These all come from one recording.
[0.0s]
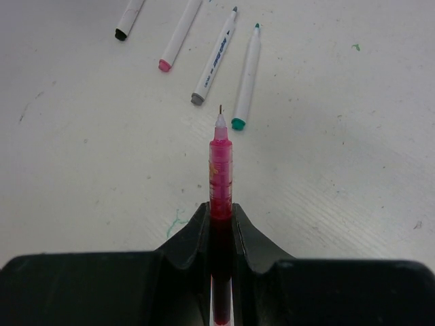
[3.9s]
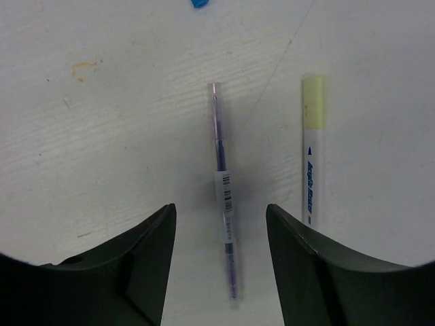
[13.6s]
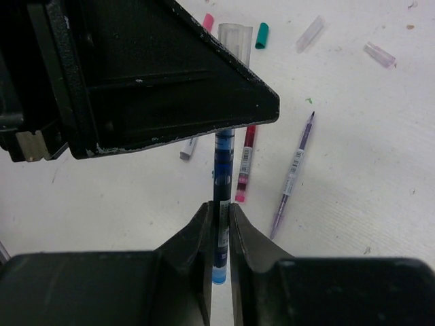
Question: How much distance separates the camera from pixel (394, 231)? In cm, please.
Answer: 22.7

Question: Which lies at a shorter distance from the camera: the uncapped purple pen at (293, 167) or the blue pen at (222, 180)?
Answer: blue pen

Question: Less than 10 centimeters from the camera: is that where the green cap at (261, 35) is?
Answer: no

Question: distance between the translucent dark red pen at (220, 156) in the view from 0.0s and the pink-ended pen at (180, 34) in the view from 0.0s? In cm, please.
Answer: 22.1

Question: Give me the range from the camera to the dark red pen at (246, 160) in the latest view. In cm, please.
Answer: 28.3

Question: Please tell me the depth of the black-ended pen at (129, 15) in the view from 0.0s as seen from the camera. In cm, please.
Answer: 29.5

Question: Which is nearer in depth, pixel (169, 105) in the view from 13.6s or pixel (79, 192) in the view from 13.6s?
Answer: pixel (169, 105) in the view from 13.6s

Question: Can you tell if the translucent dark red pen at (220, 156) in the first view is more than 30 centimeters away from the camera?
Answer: no

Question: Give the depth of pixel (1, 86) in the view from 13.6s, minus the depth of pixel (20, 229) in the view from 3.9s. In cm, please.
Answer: -10.8

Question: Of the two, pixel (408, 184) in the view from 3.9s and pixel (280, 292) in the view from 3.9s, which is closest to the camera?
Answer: pixel (280, 292) in the view from 3.9s

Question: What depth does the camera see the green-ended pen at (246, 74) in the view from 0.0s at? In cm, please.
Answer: 25.2

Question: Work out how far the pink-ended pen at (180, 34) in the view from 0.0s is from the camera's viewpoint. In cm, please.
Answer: 27.6

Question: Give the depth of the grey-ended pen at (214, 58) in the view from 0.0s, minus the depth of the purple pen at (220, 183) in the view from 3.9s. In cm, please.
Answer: 8.5

